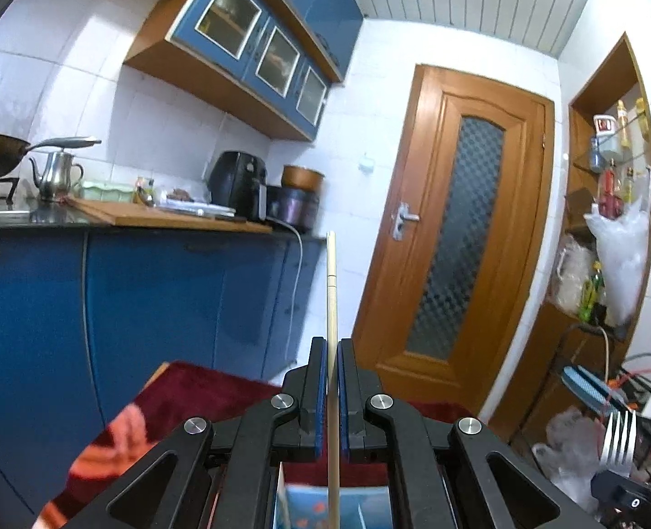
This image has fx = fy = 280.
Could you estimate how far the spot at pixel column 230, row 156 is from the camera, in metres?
1.06m

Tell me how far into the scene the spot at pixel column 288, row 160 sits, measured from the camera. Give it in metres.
1.61m

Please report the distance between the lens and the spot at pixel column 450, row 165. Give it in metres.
1.24m

